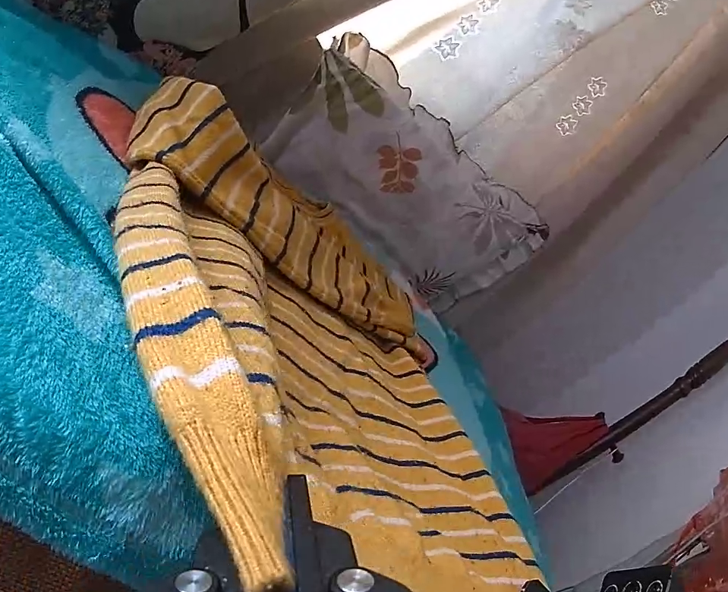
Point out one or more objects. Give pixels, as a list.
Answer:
- curtain (619, 8)
- yellow knit sweater (353, 388)

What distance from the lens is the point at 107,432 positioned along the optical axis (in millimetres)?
163

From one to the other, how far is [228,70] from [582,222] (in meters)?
0.647

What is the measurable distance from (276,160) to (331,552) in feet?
1.994

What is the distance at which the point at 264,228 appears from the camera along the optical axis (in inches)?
16.09

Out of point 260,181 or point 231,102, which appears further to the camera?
point 231,102

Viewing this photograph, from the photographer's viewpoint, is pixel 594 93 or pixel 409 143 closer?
pixel 409 143

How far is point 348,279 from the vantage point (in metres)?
0.498

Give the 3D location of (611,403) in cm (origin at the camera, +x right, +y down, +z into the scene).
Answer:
(61.9, 23.3, 101.1)

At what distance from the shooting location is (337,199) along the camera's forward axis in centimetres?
66.2

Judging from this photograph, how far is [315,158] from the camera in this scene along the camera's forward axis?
61.9cm

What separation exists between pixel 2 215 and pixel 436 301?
2.448 feet

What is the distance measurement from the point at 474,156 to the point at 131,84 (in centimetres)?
51.8

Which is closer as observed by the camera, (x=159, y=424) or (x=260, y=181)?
(x=159, y=424)

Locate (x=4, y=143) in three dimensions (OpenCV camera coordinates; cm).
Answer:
(-20.3, -10.1, 20.4)

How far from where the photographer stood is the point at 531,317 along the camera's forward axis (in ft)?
3.031

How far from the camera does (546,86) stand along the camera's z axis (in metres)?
0.672

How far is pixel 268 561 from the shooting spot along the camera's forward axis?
0.259 feet
